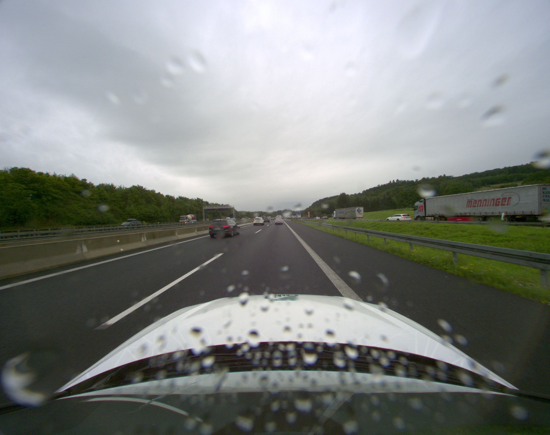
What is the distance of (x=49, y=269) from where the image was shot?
647 cm

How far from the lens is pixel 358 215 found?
60.4 metres

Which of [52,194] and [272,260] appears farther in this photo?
[52,194]

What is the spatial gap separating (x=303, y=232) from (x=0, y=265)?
17470 millimetres

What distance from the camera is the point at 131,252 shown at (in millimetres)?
9535

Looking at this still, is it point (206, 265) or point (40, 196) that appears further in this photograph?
point (40, 196)

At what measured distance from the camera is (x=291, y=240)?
1353cm

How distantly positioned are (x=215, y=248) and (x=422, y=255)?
889cm

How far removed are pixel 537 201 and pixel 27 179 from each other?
75.7 metres

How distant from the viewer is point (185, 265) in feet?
21.7

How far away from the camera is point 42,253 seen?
6525 millimetres

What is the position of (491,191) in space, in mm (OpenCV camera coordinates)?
(25103, -2834, 24317)

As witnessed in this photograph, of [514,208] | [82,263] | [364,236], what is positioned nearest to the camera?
[82,263]

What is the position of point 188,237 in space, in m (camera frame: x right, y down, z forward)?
(-7.19, 1.63, 16.31)

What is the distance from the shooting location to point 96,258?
8.18 m

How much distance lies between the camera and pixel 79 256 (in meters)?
7.61

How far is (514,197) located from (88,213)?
2924 inches

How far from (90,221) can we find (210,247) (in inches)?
2112

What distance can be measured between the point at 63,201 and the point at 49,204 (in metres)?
4.64

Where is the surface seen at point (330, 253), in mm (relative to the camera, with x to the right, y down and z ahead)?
(2096, 1519, 8423)

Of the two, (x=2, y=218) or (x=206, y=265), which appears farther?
(x=2, y=218)

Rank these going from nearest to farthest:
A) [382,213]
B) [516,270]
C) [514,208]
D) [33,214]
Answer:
[516,270] → [514,208] → [33,214] → [382,213]

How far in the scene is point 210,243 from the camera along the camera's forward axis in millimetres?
12385
